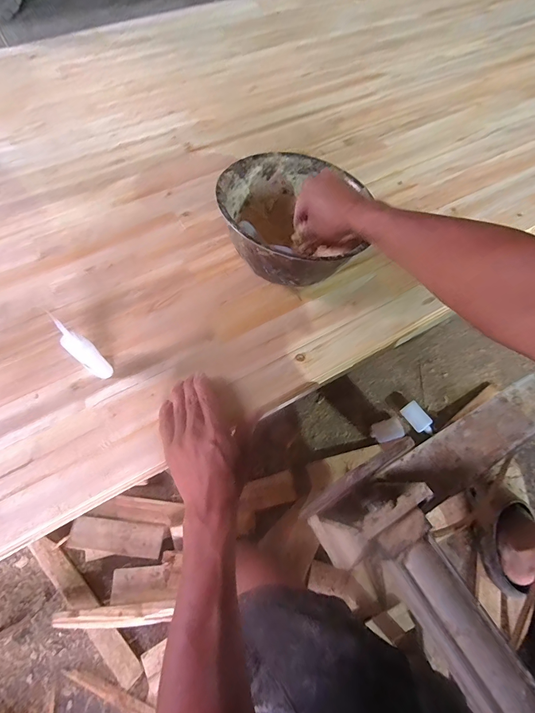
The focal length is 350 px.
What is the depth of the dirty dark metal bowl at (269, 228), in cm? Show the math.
Opposite edges: (215, 196), (371, 196)
True size ≈ 24.3 cm
Size in the image = 371 − 215 = 156 px
Distance from the camera = focal length × true size / size in the image = 350 × 24.3 / 156 = 54.5 cm
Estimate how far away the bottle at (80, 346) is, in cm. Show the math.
Opposite edges: (47, 313), (113, 374)
True size ≈ 11.1 cm
Size in the image = √((113 − 47)² + (374 − 313)²) = 90 px
Distance from the camera = focal length × true size / size in the image = 350 × 11.1 / 90 = 43.2 cm
